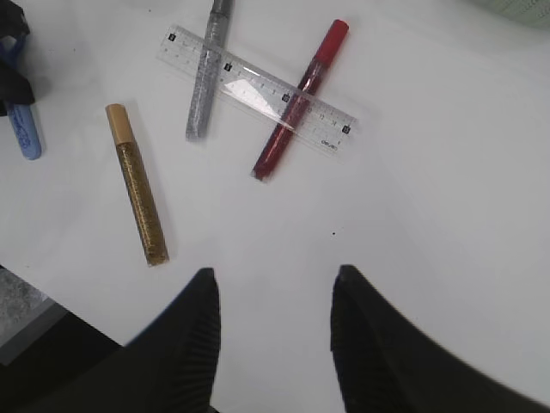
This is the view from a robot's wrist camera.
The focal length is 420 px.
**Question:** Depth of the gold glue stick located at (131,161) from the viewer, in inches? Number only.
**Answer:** 12.9

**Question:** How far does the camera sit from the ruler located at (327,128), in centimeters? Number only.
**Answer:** 30.4

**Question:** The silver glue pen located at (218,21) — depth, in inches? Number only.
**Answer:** 12.6

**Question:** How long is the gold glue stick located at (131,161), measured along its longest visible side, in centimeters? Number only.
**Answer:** 12.9

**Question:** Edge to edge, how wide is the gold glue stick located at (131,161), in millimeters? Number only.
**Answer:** 17

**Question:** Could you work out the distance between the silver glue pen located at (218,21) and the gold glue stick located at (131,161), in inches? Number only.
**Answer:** 4.9

